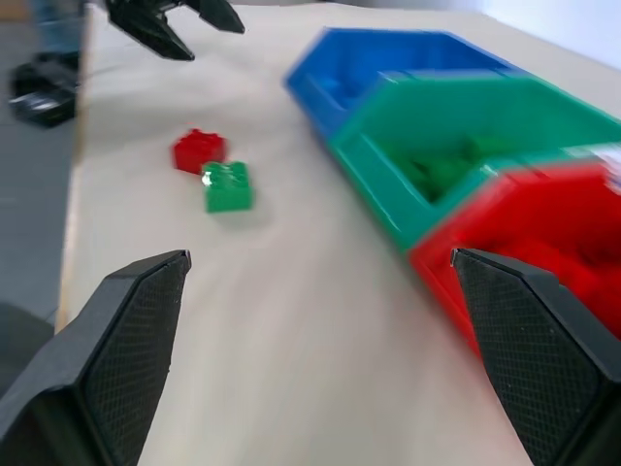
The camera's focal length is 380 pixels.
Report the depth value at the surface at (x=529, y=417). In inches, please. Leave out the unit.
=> 2.8
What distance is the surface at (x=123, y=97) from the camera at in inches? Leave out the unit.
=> 14.5
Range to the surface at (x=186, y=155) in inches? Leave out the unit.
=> 11.0
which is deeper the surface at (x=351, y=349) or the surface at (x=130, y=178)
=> surface at (x=130, y=178)
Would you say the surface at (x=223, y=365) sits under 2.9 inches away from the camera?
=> No
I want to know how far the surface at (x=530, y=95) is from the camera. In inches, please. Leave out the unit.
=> 11.6
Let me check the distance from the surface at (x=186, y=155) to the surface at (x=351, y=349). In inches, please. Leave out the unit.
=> 7.1
